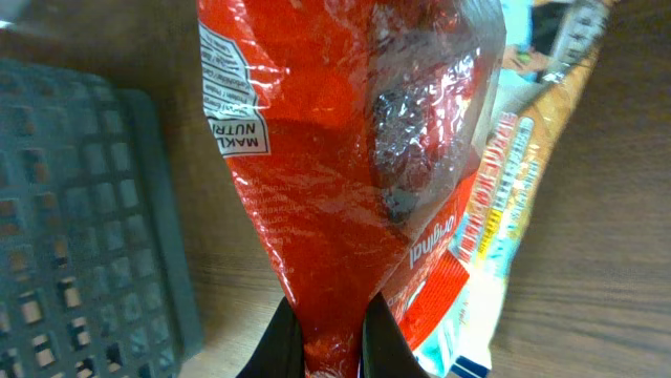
(1) What's the distance from my viewpoint to point (74,150)?
Solution: about 293 mm
(2) Say which is more distant from the camera: point (301,226) or point (637,65).
Solution: point (637,65)
(3) I'm trying to tell which is farther from the camera, point (89,282) or point (309,192).
Solution: point (89,282)
(4) closest to cam between point (639,216) and point (45,350)?
Solution: point (639,216)
